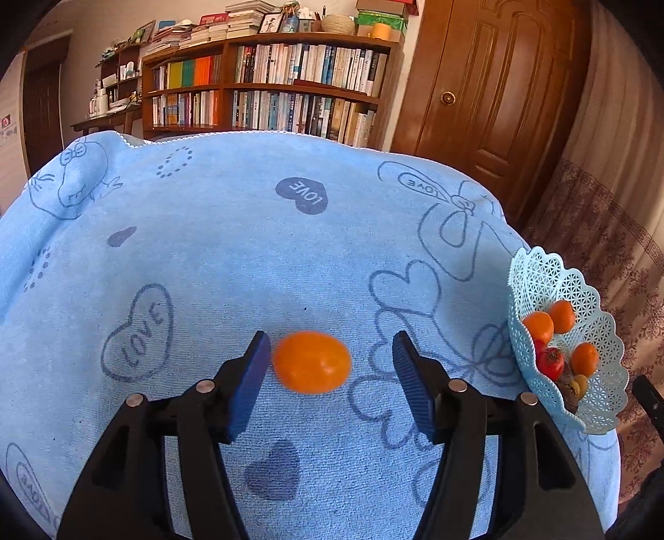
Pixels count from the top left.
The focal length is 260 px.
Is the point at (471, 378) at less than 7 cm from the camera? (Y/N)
N
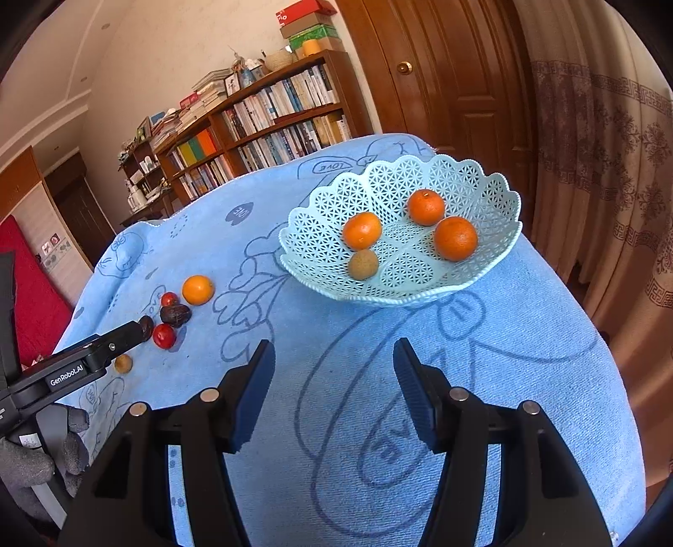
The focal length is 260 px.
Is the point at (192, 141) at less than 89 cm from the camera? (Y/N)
N
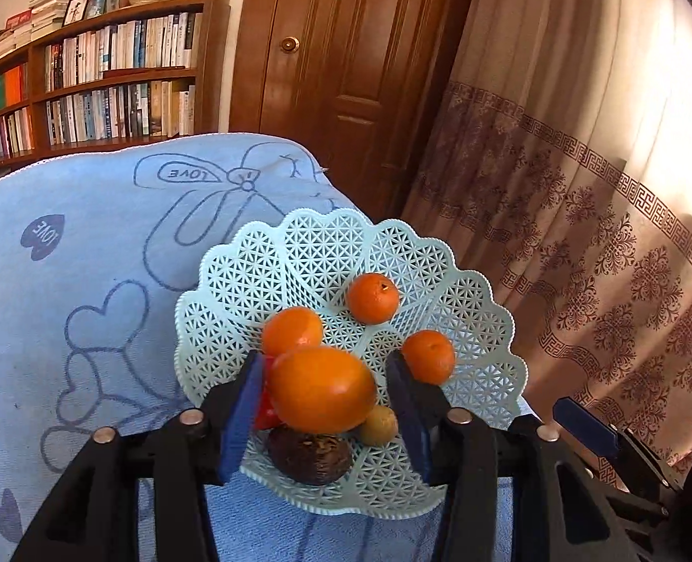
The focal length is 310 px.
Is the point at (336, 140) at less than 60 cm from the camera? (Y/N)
N
